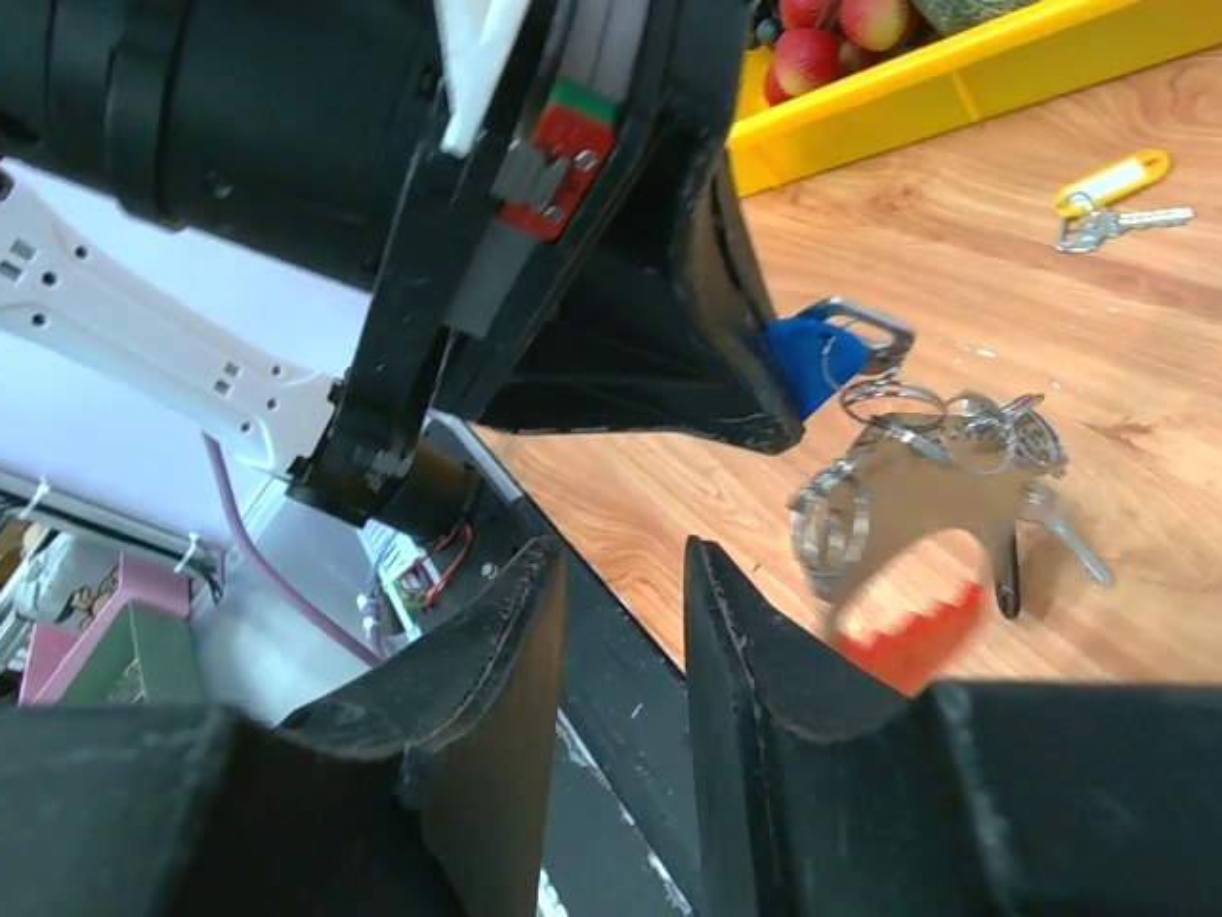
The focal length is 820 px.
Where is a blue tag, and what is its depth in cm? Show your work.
Pixel: (820, 354)
Opposite edges: (783, 373), (860, 338)
Size in the image = √((860 - 783)² + (373 - 338)²) = 85 px
Physical size ≈ 1.8 cm
Distance from the camera = focal length × physical size / size in the image = 820 × 1.8 / 85 = 17.4 cm
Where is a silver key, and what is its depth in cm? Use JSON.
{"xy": [1051, 524], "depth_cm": 32.9}
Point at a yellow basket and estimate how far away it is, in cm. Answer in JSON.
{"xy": [1062, 46], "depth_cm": 38.7}
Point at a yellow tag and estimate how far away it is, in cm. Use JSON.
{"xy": [1135, 172], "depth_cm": 36.9}
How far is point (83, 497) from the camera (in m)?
0.75
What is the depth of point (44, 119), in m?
0.11
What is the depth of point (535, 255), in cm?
10.4
